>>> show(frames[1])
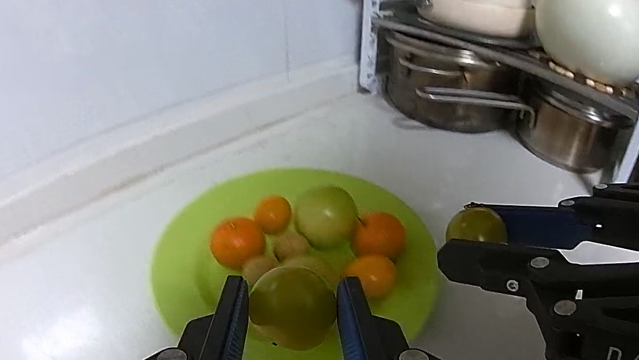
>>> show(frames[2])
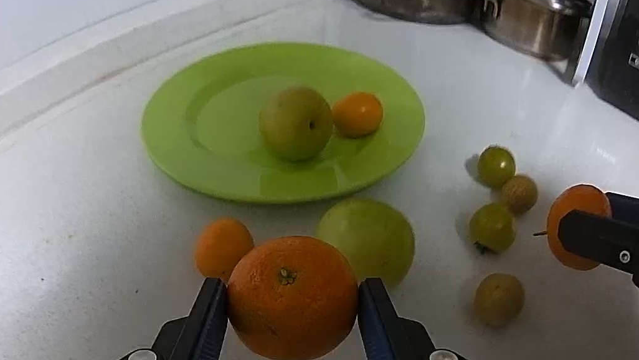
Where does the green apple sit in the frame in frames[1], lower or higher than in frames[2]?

Lower.

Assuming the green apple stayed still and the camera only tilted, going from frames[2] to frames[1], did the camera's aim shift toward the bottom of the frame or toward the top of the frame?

Toward the top of the frame.

